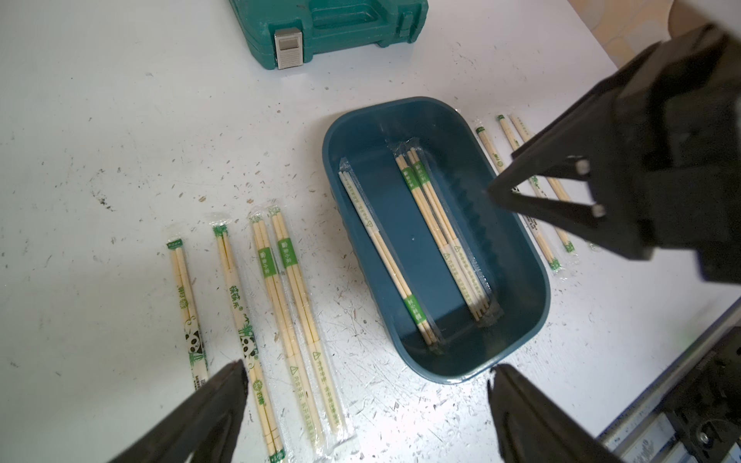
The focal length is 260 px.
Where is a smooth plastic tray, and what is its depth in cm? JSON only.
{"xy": [359, 137], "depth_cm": 28.3}
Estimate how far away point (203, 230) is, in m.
0.254
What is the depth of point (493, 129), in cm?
37.1
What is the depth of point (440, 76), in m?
0.379
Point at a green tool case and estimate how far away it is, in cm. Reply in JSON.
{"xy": [291, 29], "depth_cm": 29.3}
